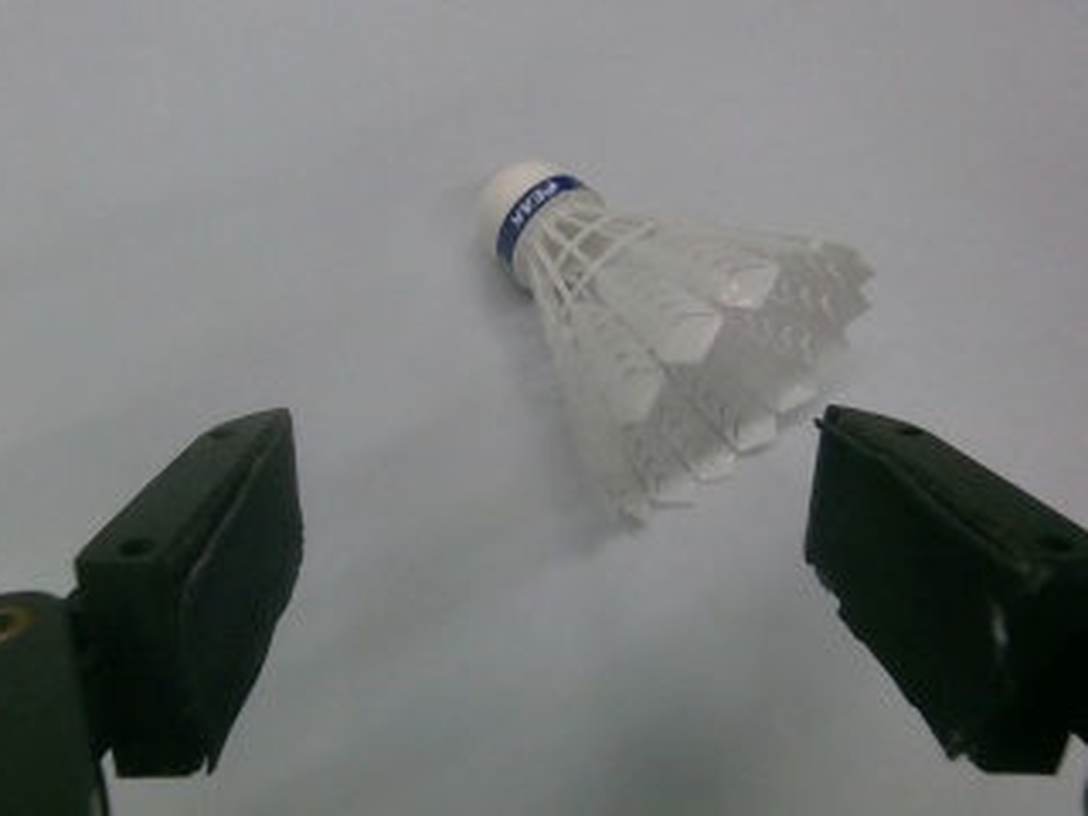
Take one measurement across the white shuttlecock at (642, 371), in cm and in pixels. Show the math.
Actual size: about 5.7 cm
Edge pixels: (607, 502), (682, 223)
Size in pixels = sqrt((682 - 607)^2 + (502 - 223)^2) = 289 px
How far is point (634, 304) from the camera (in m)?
0.12
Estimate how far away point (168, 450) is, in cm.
15.2
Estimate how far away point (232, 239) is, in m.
0.17
